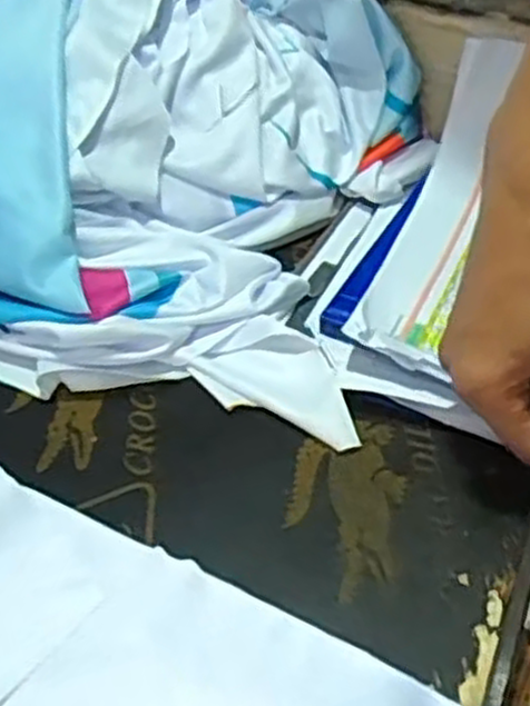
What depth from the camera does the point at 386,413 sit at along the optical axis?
46.7 centimetres

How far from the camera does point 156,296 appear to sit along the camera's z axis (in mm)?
504

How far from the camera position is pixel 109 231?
532 mm

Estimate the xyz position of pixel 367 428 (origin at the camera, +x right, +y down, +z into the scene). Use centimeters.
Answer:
(5.4, 4.0, 46.5)

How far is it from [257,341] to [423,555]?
15.4cm

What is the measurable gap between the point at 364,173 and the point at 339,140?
0.031 m

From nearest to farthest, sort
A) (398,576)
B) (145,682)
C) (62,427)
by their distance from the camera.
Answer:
(145,682) → (398,576) → (62,427)

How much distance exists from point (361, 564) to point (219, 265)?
19.6 cm

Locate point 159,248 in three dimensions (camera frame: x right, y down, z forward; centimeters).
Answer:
(-6.4, -6.4, 53.0)

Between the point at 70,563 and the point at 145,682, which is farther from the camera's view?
the point at 70,563

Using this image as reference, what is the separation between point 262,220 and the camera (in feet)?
1.895

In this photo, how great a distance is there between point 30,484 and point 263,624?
0.462ft

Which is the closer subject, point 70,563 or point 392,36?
point 70,563

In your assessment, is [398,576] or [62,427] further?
[62,427]

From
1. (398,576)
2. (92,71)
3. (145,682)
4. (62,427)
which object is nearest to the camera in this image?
(145,682)

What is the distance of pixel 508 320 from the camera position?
0.374 m

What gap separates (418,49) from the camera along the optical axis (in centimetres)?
60.3

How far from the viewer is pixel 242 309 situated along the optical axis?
0.501m

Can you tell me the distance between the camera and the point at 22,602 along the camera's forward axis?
38.6 centimetres

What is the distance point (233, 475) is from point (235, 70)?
286 mm

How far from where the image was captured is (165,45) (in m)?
0.578

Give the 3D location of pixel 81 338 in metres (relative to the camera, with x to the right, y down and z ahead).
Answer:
(-0.102, -0.008, 0.483)

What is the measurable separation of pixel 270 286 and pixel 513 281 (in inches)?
6.90
